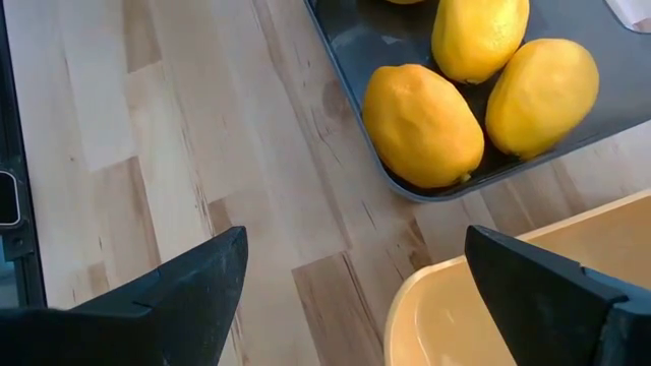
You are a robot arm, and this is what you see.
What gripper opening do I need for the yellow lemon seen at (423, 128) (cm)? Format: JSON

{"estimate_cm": 5.1}

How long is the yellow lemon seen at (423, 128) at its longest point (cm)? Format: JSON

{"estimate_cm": 7.3}

